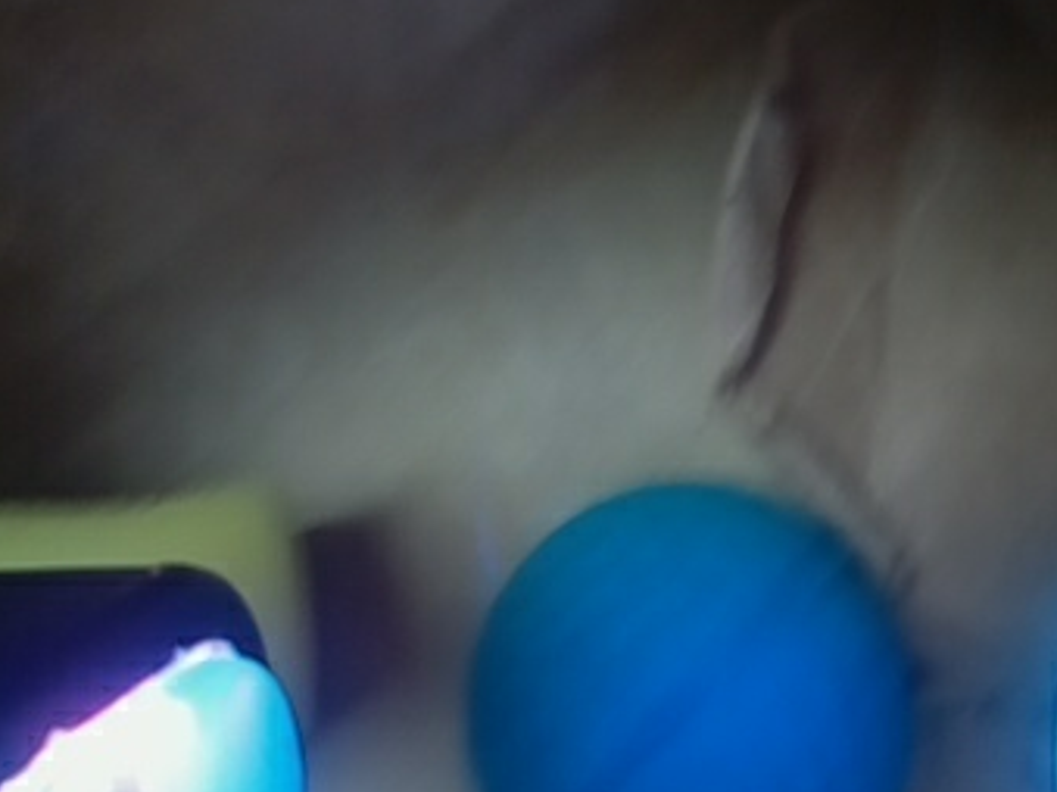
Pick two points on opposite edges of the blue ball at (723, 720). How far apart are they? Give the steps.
Physical size ≈ 3.7 cm
Edge pixels: (472, 720), (912, 720)
Size in the image = 912 − 472 = 440 px
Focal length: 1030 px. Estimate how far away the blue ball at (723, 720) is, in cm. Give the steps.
Depth = focal length × physical size / size in the image = 1030 × 3.7 / 440 = 8.7 cm
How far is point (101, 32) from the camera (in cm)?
11.0
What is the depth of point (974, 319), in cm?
10.8
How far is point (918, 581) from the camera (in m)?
0.106
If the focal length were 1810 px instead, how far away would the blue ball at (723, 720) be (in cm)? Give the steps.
Depth = focal length × physical size / size in the image = 1810 × 3.7 / 440 = 15.2 cm
